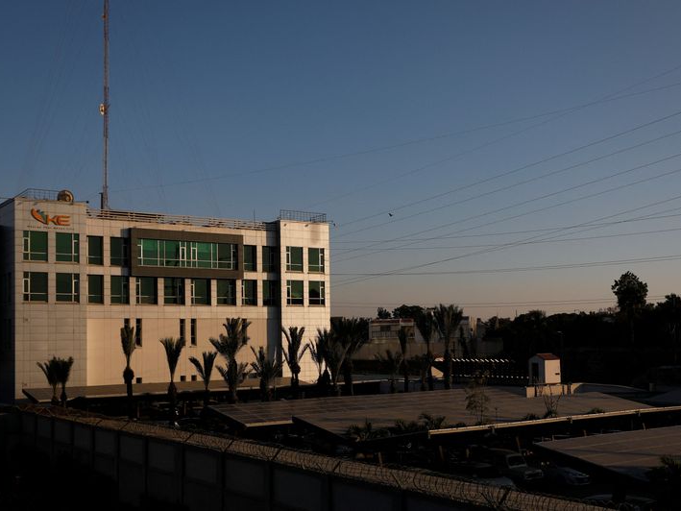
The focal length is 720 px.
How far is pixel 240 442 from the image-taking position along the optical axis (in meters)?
26.9

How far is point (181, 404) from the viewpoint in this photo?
6579 cm

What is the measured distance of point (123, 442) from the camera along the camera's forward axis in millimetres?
32252

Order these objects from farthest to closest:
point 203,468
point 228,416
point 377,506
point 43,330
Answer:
point 43,330, point 228,416, point 203,468, point 377,506

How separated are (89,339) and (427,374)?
33.9 meters

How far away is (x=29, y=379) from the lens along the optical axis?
204ft

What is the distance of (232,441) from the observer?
25617mm

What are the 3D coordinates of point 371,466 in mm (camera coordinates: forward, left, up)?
(20708, -887, -6092)

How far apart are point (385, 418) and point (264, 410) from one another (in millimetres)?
7295

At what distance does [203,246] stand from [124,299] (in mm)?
9766

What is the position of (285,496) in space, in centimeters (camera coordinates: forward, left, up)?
(2222, 170, -748)

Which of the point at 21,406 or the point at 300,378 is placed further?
the point at 300,378

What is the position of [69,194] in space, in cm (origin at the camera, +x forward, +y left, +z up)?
(6751, 2572, 579)

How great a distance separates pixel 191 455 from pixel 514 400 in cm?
3286

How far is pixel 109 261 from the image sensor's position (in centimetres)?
6783

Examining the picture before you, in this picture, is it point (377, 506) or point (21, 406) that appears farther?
point (21, 406)

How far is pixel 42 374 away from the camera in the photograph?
207ft

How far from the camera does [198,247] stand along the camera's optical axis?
241ft

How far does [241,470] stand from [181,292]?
163 feet

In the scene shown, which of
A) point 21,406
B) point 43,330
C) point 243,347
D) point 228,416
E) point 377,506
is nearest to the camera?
point 377,506

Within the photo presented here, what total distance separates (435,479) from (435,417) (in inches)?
913

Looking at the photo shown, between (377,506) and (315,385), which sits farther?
(315,385)

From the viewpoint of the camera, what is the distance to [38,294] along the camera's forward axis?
2509 inches
